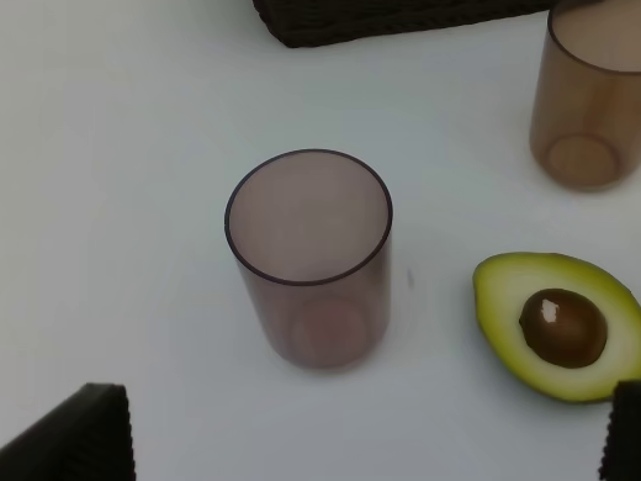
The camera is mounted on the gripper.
more remote of point (448,99) and the avocado at (566,326)	point (448,99)
camera-nearest of point (258,337) and point (333,287)	point (333,287)
farther target (point (40,326), point (93,461))	point (40,326)
point (202,122) distance from viewpoint	48.8 cm
